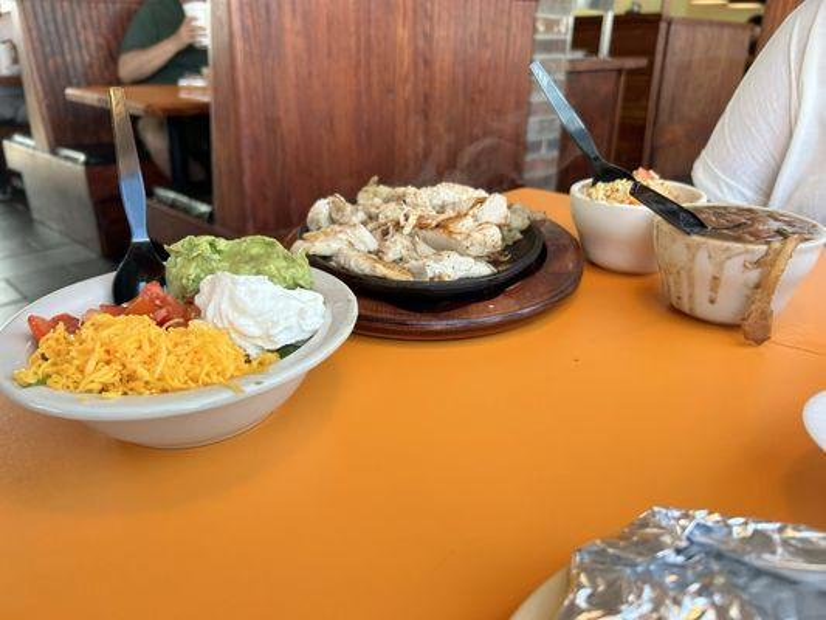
Input: 0.18 m: is the white ceramic bowl near <620, 228> wider than that? True or false?
Output: False
Input: How far into the scene is the cast iron skillet, counting from the camera? Measure in metres. Tell me briefly.
Output: The cast iron skillet sits about 0.737 m away.
Input: distance from camera to the wooden skillet trivet? Measure in metres. Tell me briefly.
Output: Roughly 0.759 m from the viewpoint.
Input: Distance from camera: which is greater, the white ceramic bowl near <620, 228> or the black plastic spoon near <134, 208>? Tell me briefly.
Output: My answer is the white ceramic bowl.
